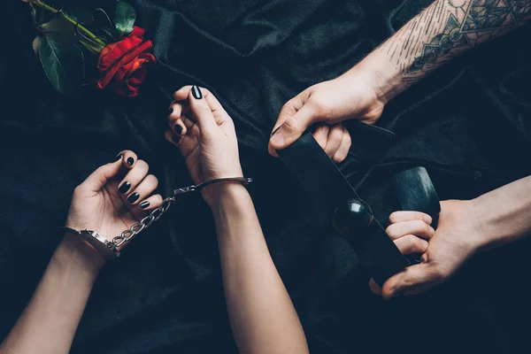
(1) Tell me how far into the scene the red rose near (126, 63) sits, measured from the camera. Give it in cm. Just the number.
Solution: 57.3
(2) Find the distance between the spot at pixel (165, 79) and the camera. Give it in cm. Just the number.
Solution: 65.7
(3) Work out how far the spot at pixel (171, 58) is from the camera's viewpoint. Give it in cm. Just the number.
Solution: 66.6
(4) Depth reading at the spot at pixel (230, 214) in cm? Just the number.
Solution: 61.1
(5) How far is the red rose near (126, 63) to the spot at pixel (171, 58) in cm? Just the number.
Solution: 10.3
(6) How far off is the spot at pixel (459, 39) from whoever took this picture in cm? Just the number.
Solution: 63.2
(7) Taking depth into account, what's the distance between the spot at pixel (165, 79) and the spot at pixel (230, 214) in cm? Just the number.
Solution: 19.6
